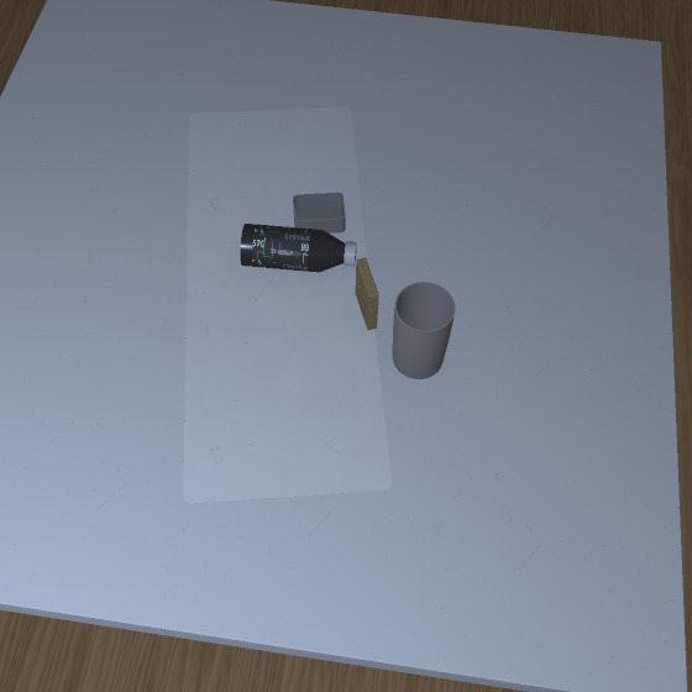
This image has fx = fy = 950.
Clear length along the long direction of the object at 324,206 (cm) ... 6.1
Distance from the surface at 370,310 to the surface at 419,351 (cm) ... 9.1
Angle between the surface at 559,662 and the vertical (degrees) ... 90
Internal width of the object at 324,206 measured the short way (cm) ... 4.1
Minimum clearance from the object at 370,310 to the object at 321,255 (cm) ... 2.6
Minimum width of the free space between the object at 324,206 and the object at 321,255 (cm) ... 1.7
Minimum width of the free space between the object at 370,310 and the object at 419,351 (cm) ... 3.0
